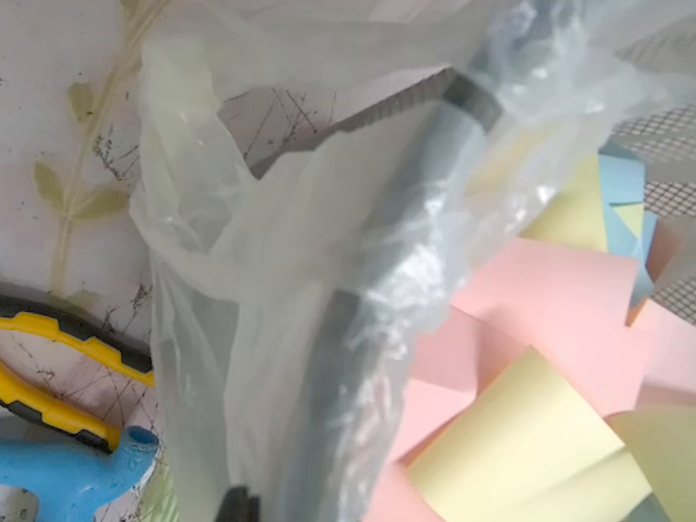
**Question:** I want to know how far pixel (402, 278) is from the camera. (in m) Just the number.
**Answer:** 0.088

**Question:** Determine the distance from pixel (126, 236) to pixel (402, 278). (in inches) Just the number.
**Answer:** 10.1

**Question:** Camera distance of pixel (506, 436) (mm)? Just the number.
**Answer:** 206

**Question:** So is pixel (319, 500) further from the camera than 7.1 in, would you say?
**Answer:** no

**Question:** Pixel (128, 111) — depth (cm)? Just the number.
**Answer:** 30.1

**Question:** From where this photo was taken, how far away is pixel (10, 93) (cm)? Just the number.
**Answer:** 27.5

